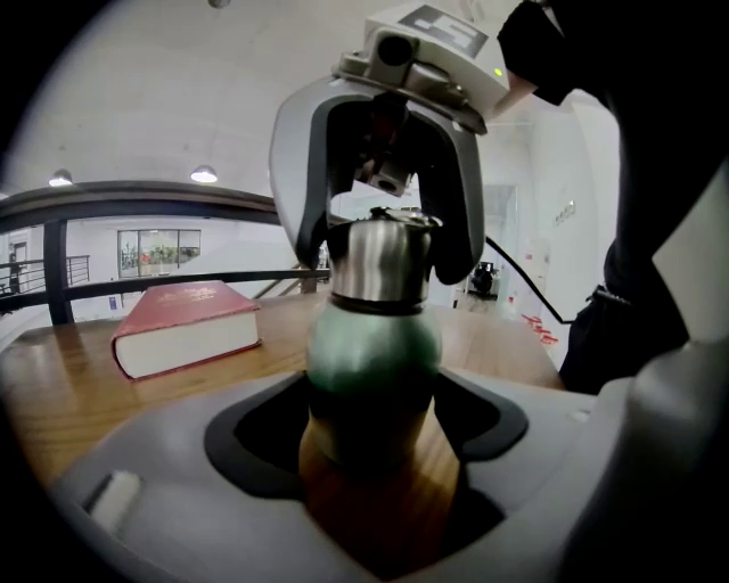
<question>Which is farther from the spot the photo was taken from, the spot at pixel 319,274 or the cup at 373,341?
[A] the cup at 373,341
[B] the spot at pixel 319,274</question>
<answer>[B]</answer>
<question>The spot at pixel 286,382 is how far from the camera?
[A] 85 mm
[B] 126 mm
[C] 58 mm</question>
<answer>[A]</answer>
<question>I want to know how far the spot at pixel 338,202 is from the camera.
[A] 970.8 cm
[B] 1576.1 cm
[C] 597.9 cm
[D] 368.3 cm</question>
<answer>[D]</answer>
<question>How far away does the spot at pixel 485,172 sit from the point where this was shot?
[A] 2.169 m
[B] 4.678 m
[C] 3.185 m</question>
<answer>[A]</answer>
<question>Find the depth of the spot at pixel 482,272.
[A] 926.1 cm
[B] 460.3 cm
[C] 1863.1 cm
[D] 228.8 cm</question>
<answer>[B]</answer>
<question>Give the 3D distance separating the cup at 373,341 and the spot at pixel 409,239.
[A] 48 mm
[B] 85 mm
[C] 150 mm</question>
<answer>[A]</answer>
